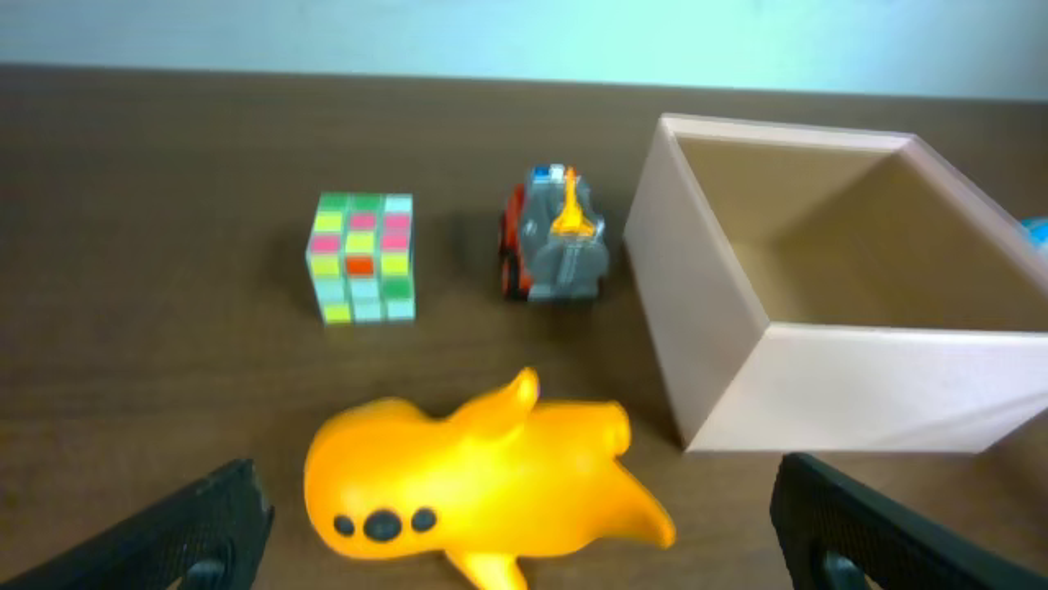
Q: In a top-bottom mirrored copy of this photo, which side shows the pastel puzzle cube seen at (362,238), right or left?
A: Left.
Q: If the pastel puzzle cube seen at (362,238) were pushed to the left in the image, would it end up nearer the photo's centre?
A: No.
